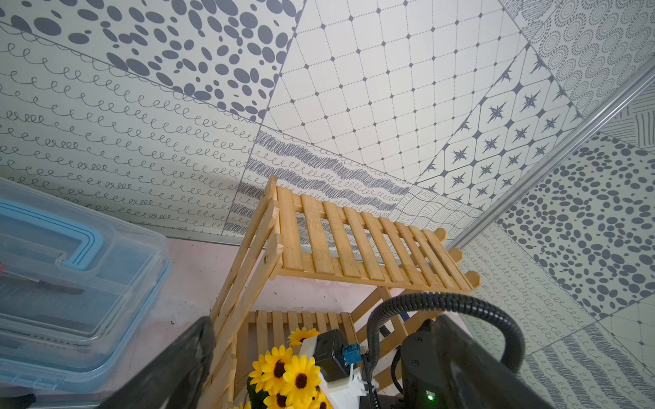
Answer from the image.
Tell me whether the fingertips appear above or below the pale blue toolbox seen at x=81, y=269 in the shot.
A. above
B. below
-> B.
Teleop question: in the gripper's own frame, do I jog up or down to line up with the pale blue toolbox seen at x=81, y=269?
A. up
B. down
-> B.
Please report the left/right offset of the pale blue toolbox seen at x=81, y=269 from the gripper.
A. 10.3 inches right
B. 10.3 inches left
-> B.
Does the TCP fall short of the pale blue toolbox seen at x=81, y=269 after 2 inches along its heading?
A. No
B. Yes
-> B.
